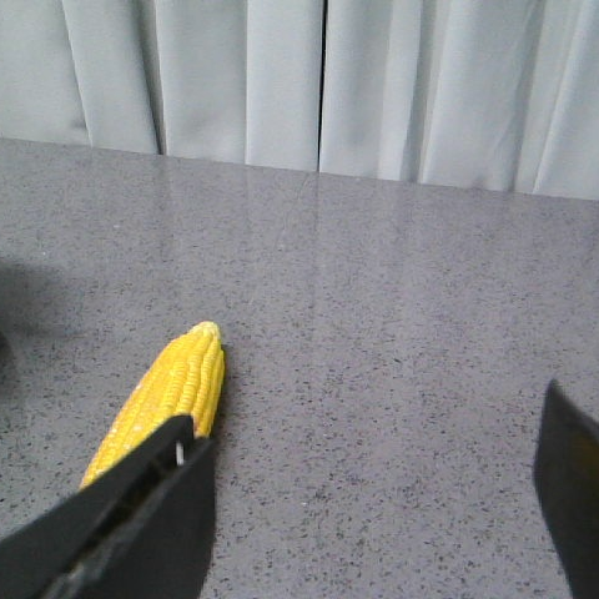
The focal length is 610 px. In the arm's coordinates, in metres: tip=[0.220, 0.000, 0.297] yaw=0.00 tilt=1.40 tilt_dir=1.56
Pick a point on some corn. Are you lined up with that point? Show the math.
Corn: at (181, 383)
Going straight down, the gripper lands: below the picture
Offset right in the picture ≈ -0.099 m
Offset up in the picture ≈ 0.187 m
Picture right, in the arm's axes = (cos(yaw), sin(yaw)) = (cos(0.00), sin(0.00)) = (1.000, 0.000)
Picture up, in the arm's axes = (-sin(yaw), cos(yaw)) = (0.000, 1.000)
Move = offset right × picture right + offset up × picture up = -0.099 × (1.000, 0.000) + 0.187 × (0.000, 1.000) = (-0.099, 0.187) m
Goal = tip + move = (0.220, 0.000) + (-0.099, 0.187) = (0.121, 0.187) m
Distance to move = √((-0.099)² + 0.187²) = 0.212 m
Lined up (within 0.02 m)? 0.212 ≥ 0.02, so no
